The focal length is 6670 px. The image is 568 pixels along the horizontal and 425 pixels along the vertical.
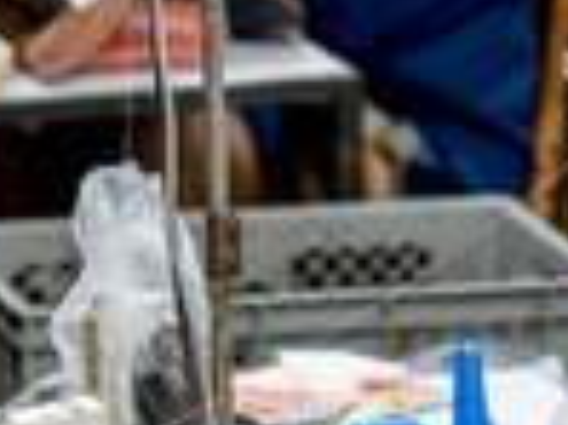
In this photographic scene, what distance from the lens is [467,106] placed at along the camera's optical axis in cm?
646

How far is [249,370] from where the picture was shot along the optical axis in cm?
505

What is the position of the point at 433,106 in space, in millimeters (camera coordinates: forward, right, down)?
(6478, 145, -103)

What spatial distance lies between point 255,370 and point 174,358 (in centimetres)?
92

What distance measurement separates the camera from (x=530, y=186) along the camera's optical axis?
6438mm

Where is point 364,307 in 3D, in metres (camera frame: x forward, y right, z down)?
(5.59, 0.07, 0.08)

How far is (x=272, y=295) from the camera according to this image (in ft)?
18.6

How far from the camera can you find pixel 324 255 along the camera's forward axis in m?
5.88

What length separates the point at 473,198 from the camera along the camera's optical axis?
6.08 metres

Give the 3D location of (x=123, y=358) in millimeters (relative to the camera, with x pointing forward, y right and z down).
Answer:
(4184, -100, 92)

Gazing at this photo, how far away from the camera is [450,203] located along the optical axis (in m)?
5.90

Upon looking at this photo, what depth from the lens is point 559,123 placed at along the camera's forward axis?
6296 mm

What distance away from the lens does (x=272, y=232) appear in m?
5.85
